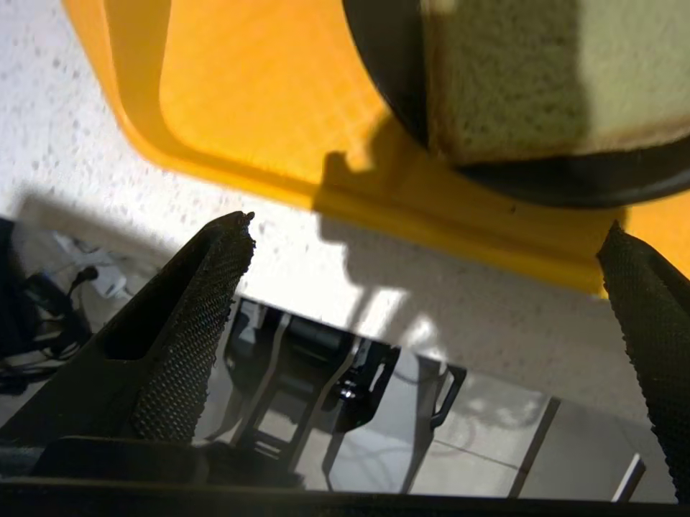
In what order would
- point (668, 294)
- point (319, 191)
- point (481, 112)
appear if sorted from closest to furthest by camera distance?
point (668, 294), point (481, 112), point (319, 191)

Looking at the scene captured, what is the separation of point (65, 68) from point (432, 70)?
0.546 ft

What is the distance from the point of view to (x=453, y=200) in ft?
0.659

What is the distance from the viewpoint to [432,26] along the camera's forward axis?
0.175m

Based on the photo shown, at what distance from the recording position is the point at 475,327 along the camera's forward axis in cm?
21.5

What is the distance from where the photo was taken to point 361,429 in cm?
89.5

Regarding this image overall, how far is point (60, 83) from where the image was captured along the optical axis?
0.223 metres

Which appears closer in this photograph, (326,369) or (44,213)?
(44,213)

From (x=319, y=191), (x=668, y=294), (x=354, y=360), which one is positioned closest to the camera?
(x=668, y=294)

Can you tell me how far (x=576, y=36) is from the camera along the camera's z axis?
0.165 metres

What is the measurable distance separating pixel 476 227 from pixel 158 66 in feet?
0.520

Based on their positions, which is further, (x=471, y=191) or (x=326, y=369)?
(x=326, y=369)

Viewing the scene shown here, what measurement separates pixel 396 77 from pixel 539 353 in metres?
0.139

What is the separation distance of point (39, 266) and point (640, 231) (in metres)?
1.326

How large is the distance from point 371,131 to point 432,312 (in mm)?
87

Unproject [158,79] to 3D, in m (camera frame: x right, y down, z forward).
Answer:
(-0.083, -0.081, 0.216)

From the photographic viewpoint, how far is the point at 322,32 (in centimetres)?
19.8

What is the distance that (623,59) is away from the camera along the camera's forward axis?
0.162m

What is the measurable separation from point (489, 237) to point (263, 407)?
768 millimetres

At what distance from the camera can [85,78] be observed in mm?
220

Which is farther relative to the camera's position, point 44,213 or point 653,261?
point 44,213

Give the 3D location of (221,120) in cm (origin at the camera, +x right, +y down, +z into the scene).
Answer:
(-5.5, -6.2, 21.4)

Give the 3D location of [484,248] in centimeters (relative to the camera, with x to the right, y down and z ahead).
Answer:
(6.0, -0.4, 19.5)
